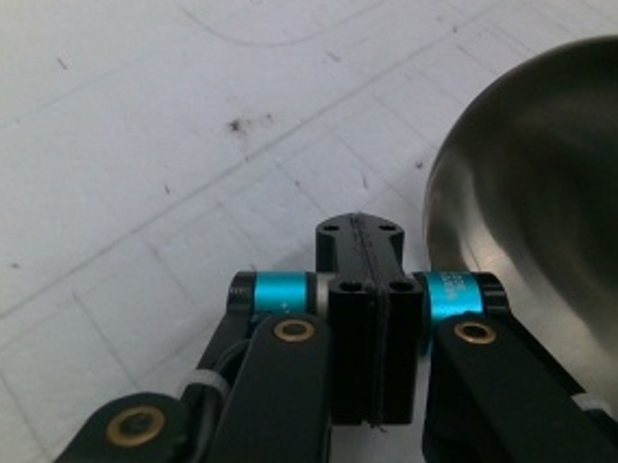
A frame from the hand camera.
The surface at (x=610, y=135) is at a depth of 0.093 m.
From the look of it, the surface at (x=129, y=205) is 0.118 m from the camera.
The surface at (x=355, y=33) is at a depth of 0.158 m.
Comparing how far the surface at (x=129, y=285) and the surface at (x=216, y=422) are from the camera, the farther is the surface at (x=129, y=285).
The surface at (x=316, y=20) is at a depth of 0.159 m.
